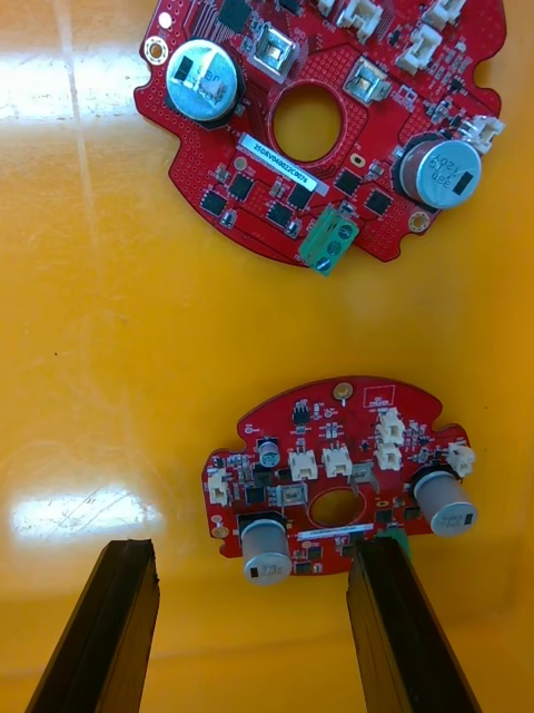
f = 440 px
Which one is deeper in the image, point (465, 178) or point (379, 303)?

point (379, 303)

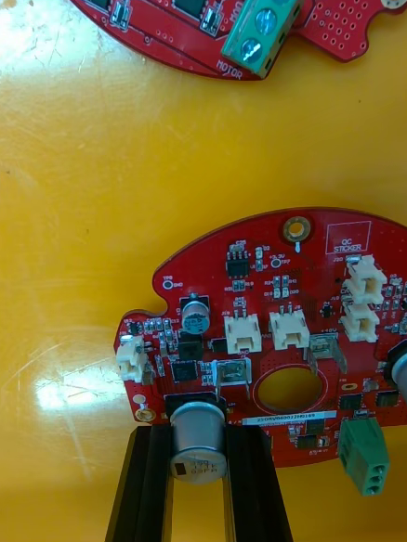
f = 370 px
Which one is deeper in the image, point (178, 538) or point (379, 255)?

point (178, 538)

